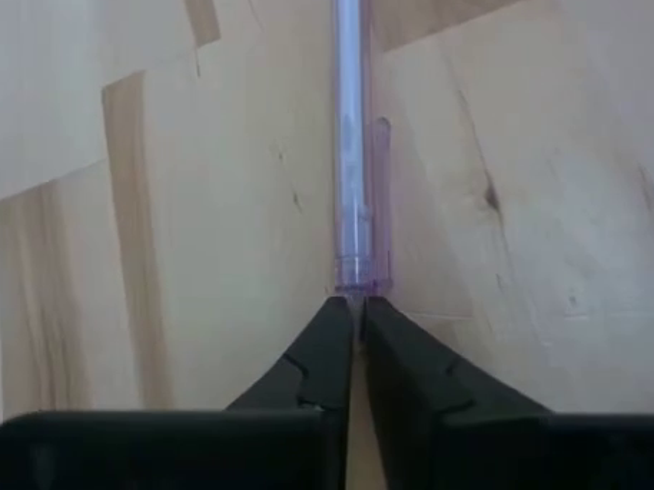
The approach-axis offset between the TCP and the purple pen is 9 mm.
To line the gripper up with the purple pen, it should move 0 mm right and 40 mm up.
